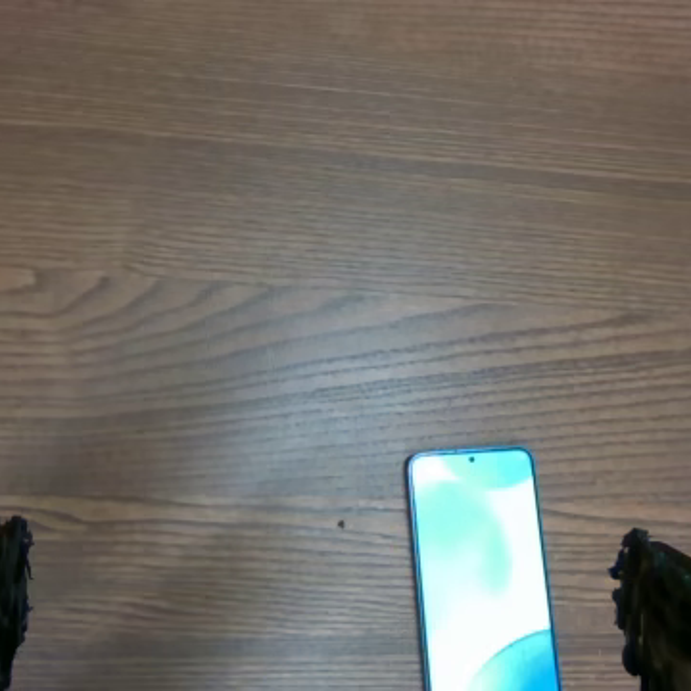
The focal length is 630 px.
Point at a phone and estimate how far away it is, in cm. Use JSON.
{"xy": [475, 517], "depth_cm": 35.0}
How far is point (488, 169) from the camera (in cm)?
40.4
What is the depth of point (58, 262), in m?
0.350
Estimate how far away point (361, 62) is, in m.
0.406
